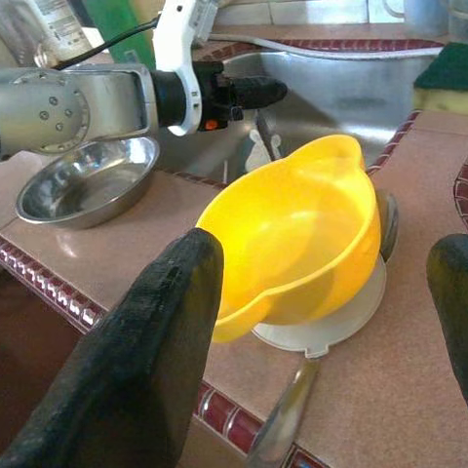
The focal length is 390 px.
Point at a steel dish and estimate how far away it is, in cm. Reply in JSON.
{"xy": [88, 180], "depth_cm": 44.1}
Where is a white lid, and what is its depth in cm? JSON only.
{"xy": [348, 323], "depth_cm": 22.1}
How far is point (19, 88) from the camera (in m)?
0.239
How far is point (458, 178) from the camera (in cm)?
30.3
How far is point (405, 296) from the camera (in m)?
0.238
